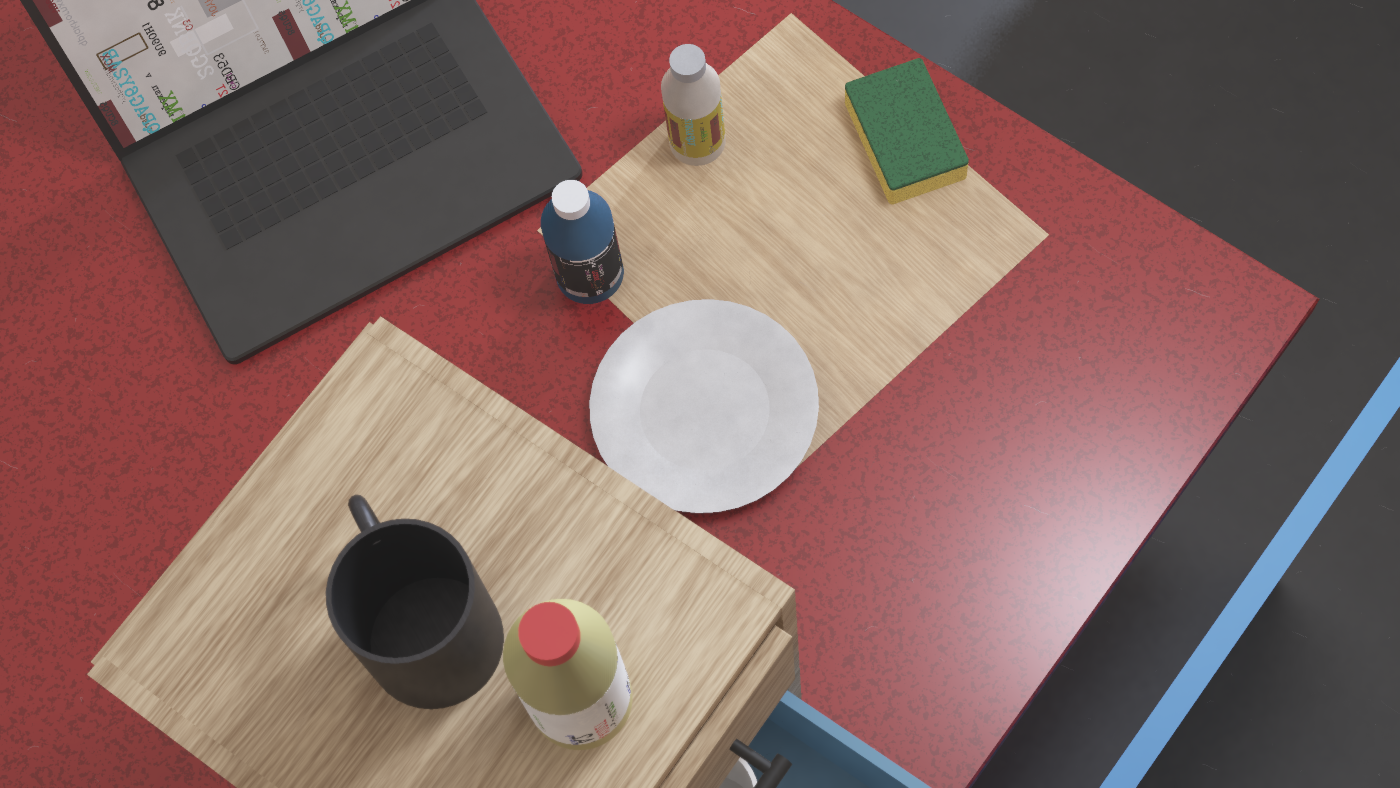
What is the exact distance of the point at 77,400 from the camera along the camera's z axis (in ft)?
5.844

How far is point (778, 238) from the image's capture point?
1798mm

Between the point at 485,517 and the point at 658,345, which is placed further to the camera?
the point at 658,345

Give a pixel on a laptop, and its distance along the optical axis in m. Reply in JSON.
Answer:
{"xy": [307, 142], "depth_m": 1.849}

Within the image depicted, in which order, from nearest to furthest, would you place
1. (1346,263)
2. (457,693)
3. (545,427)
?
(457,693), (545,427), (1346,263)

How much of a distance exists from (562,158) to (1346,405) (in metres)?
1.069

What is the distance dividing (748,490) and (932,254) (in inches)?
10.75

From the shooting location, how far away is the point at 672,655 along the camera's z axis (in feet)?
3.819

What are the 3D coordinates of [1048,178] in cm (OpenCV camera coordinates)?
(30.8, -19.0, 180.5)

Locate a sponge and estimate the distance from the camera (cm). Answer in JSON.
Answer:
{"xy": [906, 131], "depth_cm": 179.3}

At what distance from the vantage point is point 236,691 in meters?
1.171

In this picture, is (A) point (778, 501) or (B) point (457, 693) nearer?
(B) point (457, 693)

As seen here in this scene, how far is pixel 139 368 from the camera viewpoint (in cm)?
178.9

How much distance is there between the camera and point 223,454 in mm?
1754

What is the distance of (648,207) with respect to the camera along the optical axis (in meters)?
1.818

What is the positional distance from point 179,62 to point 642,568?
864 mm

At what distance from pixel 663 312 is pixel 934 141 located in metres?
0.281

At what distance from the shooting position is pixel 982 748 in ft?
5.317

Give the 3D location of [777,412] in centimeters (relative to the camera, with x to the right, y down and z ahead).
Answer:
(6.6, 1.6, 173.0)
